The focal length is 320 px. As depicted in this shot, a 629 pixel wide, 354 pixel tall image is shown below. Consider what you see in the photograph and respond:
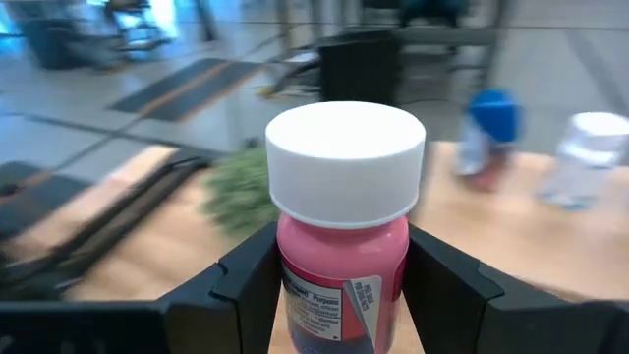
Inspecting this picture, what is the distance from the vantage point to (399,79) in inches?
90.50

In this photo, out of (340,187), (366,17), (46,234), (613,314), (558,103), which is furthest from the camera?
(366,17)

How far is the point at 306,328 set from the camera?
90 mm

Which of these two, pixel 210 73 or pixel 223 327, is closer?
pixel 223 327

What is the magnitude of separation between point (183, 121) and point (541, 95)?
286.1cm

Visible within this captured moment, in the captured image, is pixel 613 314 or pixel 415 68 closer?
pixel 613 314

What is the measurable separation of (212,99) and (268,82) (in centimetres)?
58.6

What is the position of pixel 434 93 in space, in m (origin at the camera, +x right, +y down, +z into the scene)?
(1.018, -0.698, 2.618)

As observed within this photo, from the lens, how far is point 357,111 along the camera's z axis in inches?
3.34

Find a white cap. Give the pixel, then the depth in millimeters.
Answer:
(343, 161), 65 millimeters

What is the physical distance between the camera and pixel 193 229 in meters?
0.539

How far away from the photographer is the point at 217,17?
17.139 feet

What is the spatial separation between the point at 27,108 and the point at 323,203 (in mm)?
4406

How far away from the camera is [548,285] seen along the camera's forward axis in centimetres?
24.8

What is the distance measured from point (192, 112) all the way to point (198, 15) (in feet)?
9.448

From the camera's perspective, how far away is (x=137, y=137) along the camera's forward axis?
2.584 m

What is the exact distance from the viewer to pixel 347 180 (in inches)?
2.63

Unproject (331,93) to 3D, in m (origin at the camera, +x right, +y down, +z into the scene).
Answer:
(0.147, -0.610, 2.300)
